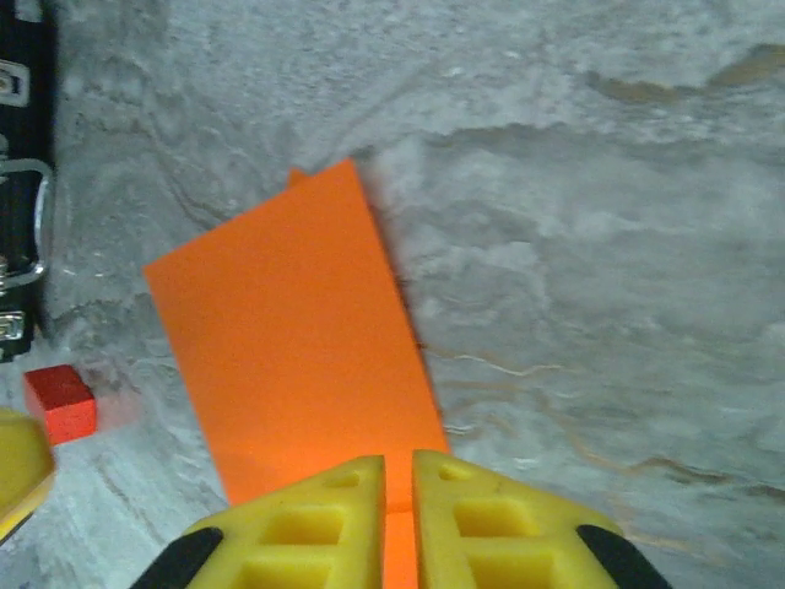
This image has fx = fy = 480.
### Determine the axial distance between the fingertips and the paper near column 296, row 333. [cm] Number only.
7

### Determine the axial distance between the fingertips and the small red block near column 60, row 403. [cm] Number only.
19

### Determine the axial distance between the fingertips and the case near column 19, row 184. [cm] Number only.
26

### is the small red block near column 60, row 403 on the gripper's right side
no

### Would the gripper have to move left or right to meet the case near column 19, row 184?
left

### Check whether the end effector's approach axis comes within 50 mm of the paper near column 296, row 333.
yes

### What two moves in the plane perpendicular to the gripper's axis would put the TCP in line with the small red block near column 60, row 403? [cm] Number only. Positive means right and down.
-23, 13

